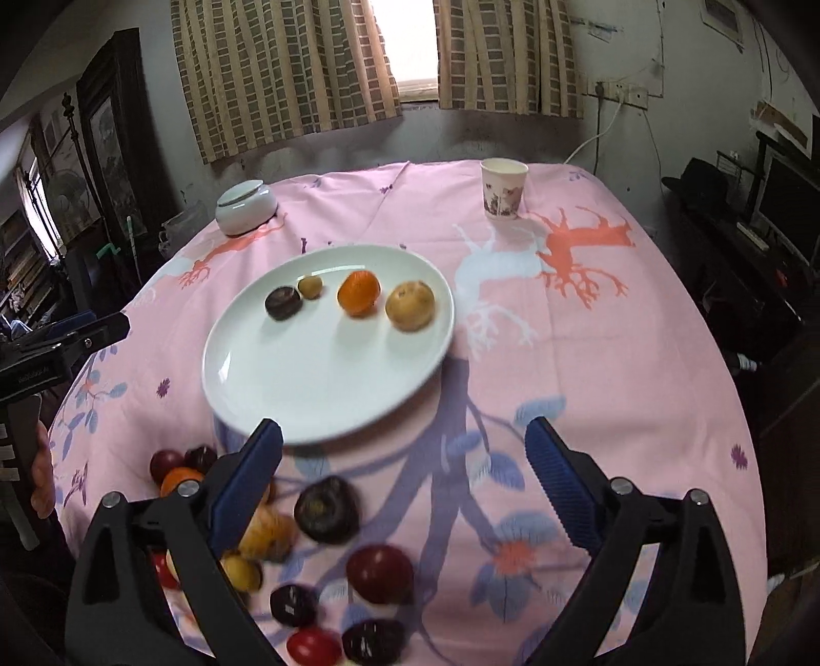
Question: Which way should a wrist camera swing, right or left, to re-center its view from the small orange at (357, 294) to the paper cup?
A: right
B: left
Answer: A

Question: Turn this photo 90° to the right: does the small orange at (357, 294) end up above or below the paper cup?
A: below
B: above
Answer: B

Question: Which side of the photo, bottom or top, should a crop start from so that the paper cup disappears before the small orange at (357, 294)?
A: bottom
B: top
Answer: B

